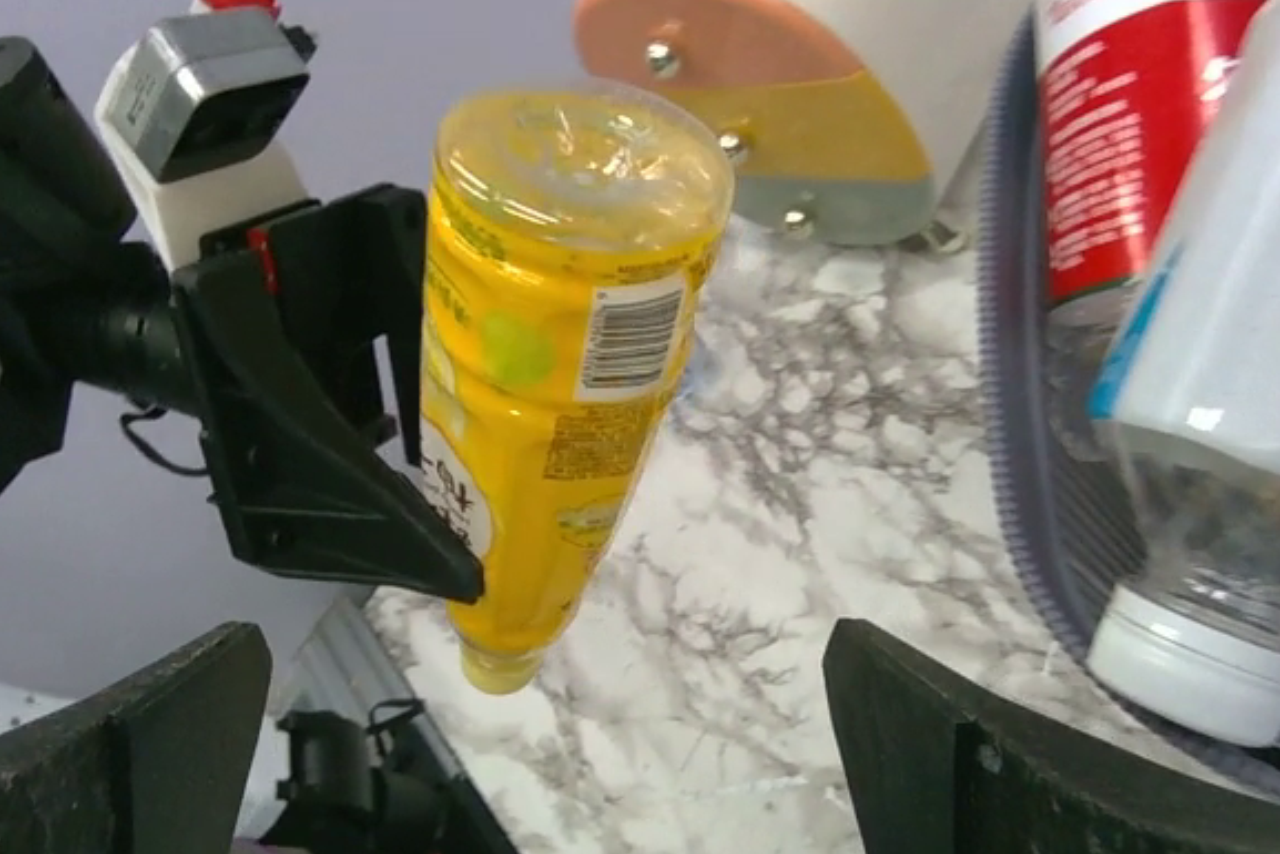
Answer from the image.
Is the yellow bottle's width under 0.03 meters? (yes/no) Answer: no
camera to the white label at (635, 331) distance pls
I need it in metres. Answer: roughly 0.216 meters
